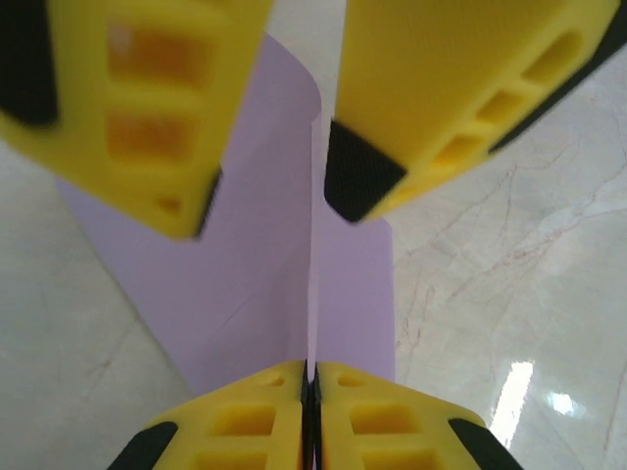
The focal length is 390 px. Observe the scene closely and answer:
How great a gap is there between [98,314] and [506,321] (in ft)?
0.511

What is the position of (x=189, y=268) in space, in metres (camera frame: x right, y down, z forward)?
(-0.045, 0.012, 0.145)

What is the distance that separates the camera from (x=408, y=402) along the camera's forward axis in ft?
0.229

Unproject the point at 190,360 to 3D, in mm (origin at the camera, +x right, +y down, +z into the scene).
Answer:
(-41, 43, 133)

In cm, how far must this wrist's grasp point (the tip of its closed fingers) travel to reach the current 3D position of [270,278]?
5.3

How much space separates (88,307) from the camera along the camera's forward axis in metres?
0.140

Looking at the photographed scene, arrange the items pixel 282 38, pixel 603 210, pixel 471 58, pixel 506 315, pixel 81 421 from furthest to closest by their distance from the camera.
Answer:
pixel 282 38
pixel 603 210
pixel 506 315
pixel 81 421
pixel 471 58

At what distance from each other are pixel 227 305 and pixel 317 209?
0.052m

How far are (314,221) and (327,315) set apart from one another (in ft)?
0.124

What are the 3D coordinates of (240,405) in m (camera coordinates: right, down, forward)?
(-0.012, 0.031, 0.070)

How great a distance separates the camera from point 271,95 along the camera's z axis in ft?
0.580

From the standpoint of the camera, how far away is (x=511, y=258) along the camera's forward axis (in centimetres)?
16.6

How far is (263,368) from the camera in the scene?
12.8cm

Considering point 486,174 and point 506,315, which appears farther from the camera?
point 486,174

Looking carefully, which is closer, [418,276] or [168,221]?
[168,221]

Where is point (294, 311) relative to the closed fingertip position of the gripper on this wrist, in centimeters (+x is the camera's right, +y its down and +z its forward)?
(-0.6, -0.9, 4.3)

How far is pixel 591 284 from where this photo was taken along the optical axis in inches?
6.42

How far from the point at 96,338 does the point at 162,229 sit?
95 mm

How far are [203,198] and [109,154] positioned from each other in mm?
17

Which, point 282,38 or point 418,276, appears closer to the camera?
point 418,276

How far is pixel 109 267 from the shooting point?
147 millimetres

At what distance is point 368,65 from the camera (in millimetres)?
76

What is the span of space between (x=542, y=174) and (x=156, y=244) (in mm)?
183

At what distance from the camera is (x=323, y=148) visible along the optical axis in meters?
0.174

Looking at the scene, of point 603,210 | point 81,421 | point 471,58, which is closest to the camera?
point 471,58

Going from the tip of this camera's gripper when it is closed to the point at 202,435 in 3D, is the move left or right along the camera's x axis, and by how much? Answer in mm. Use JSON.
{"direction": "left", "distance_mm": 18}

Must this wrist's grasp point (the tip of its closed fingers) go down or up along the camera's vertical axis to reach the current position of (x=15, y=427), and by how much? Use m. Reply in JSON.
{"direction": "down", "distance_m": 0.025}
